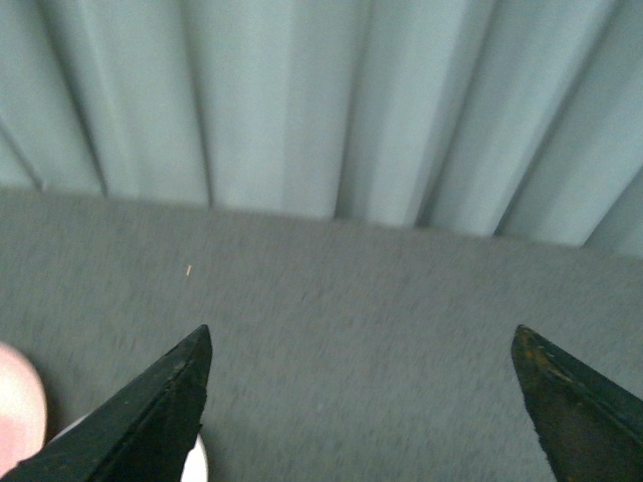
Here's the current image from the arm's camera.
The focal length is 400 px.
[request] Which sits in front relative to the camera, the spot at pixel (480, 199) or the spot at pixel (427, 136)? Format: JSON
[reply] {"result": "spot at pixel (427, 136)"}
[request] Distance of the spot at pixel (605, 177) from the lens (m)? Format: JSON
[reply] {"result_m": 0.490}
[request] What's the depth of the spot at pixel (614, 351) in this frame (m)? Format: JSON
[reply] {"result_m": 0.412}
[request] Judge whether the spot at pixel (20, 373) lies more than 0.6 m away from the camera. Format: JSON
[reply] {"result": false}
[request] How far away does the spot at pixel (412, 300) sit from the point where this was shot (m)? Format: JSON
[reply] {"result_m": 0.441}
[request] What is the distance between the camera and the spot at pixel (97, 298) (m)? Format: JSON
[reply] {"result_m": 0.417}
